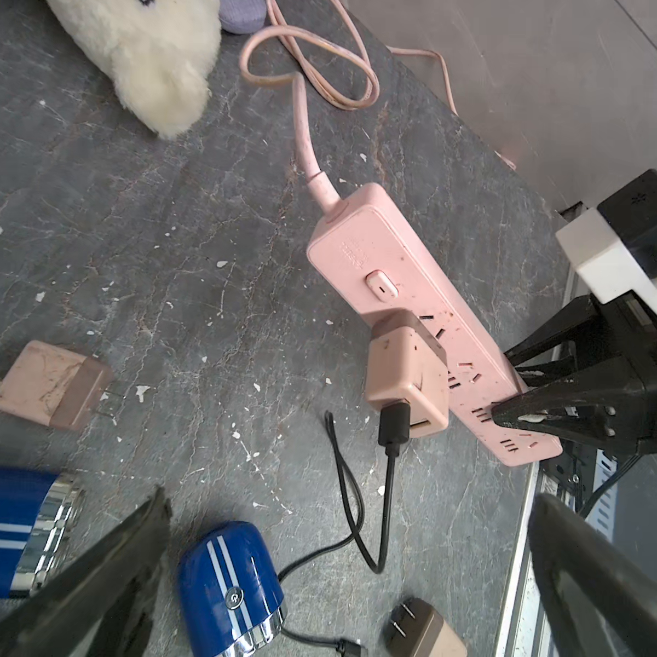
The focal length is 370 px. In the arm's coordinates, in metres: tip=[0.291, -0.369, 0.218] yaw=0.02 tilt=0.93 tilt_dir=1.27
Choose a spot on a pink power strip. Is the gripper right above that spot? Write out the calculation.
Pink power strip: pixel (367, 252)
Spot straight below the gripper: (238, 494)
Gap right in the image ≈ 0.023 m
Gap up in the image ≈ 0.100 m
Image right, in the arm's axes = (cos(yaw), sin(yaw)) = (cos(0.02), sin(0.02)) = (1.000, 0.020)
Image up, in the arm's axes = (-sin(yaw), cos(yaw)) = (-0.020, 1.000)
Move = gap right · image right + gap up · image up = 0.023 · (1.000, 0.020) + 0.100 · (-0.020, 1.000) = (0.021, 0.100) m
New position = tip + move = (0.291, -0.369) + (0.021, 0.100) = (0.312, -0.269) m
Length of the move = √(0.021² + 0.100²) = 0.102 m
Lined up (within 0.02 m)? 0.102 ≥ 0.02, so no
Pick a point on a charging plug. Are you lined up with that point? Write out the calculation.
Charging plug: pixel (50, 388)
Spot straight below the gripper: (238, 494)
Gap right in the image ≈ -0.118 m
Gap up in the image ≈ 0.054 m
Image right, in the arm's axes = (cos(yaw), sin(yaw)) = (cos(0.02), sin(0.02)) = (1.000, 0.020)
Image up, in the arm's axes = (-sin(yaw), cos(yaw)) = (-0.020, 1.000)
Move = gap right · image right + gap up · image up = -0.118 · (1.000, 0.020) + 0.054 · (-0.020, 1.000) = (-0.119, 0.052) m
New position = tip + move = (0.291, -0.369) + (-0.119, 0.052) = (0.172, -0.317) m
Length of the move = √((-0.119)² + 0.052²) = 0.130 m
Lined up (within 0.02 m)? 0.130 ≥ 0.02, so no
